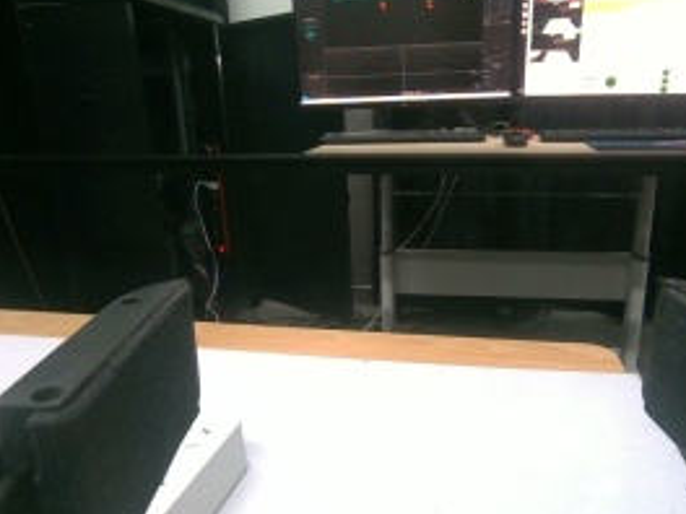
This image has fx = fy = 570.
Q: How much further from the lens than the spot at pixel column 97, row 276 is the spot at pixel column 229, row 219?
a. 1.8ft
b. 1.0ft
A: a
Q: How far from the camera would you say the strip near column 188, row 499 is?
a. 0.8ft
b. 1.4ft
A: a
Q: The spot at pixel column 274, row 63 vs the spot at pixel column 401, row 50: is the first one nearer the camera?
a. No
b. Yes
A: a
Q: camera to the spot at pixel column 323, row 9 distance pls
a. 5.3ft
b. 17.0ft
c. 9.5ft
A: a
